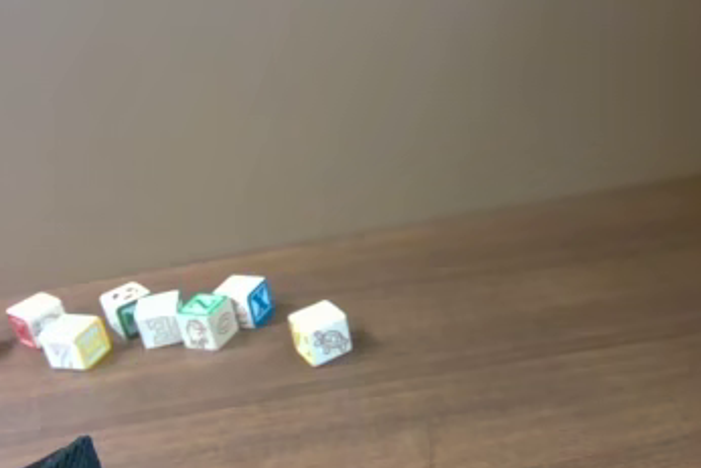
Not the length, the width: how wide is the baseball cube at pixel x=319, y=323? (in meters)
About 0.039 meters, judging by the image.
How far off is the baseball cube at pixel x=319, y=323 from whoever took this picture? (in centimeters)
That's 44.2 centimeters.
